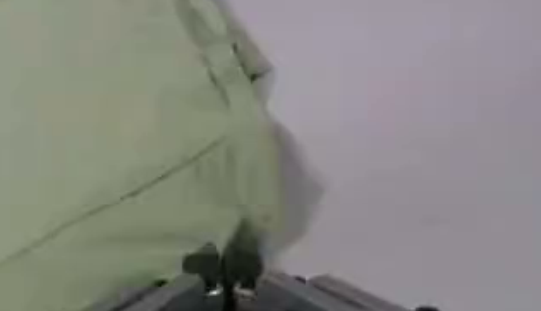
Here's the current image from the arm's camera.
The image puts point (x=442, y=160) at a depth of 27.8 centimetres.
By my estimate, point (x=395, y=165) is 27.7 centimetres from the camera.
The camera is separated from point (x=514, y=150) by 28.0 centimetres.
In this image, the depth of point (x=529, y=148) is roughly 28.1 centimetres.
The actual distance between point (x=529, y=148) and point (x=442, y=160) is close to 4.1 centimetres.
